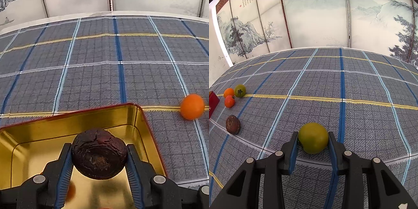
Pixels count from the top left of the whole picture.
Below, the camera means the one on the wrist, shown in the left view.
What width must the gripper clear to close on the dark brown wrinkled fruit at [99, 153], in cm? -> About 3.9 centimetres, judging by the image.
The gold tin tray at [33, 135] vs the dark brown wrinkled fruit at [99, 153], which is nearer the lens? -> The dark brown wrinkled fruit, I think.
